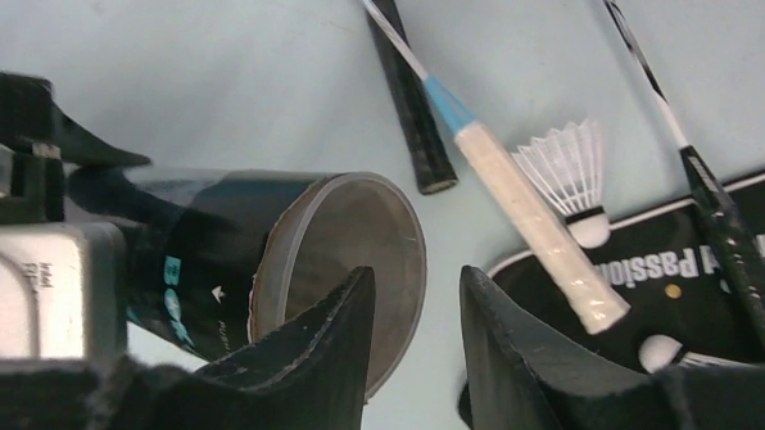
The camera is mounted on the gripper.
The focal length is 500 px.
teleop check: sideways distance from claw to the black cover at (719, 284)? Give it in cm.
Right 20.3 cm.

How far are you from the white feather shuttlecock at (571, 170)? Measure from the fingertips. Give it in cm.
20.5 cm.

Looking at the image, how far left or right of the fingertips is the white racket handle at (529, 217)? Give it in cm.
Right 7.5 cm.

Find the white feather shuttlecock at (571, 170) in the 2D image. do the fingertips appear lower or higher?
Lower.

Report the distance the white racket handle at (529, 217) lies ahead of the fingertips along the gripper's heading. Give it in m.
0.129 m.

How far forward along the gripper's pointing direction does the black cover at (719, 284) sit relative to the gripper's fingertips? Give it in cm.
9.5 cm.

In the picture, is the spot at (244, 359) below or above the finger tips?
Below.

